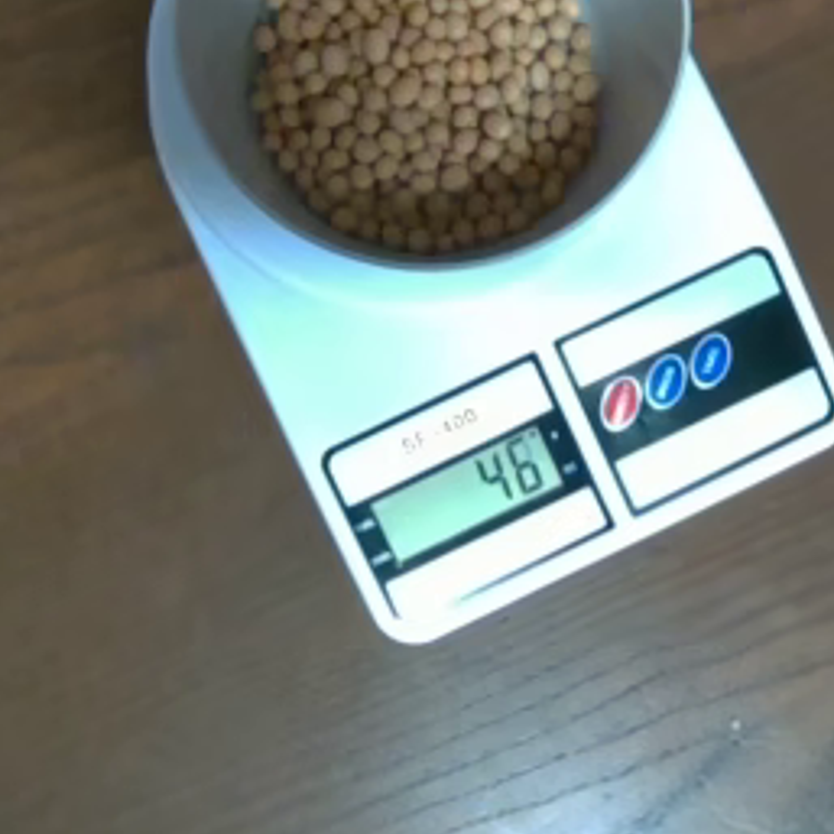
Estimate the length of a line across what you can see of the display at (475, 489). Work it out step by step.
Actual size ≈ 5.1 cm
Opposite edges: (385, 532), (549, 455)
Apparent size = √((549 - 385)² + (532 - 455)²) = 181 px
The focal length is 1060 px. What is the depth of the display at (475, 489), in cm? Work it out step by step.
Distance = focal length × actual size / apparent size = 1060 × 5.1 / 181 = 29.9 cm
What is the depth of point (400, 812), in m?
0.31
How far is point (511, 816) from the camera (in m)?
0.31
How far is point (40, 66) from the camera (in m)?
0.32
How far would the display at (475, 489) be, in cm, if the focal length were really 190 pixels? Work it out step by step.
Distance = focal length × actual size / apparent size = 190 × 5.1 / 181 = 5.4 cm
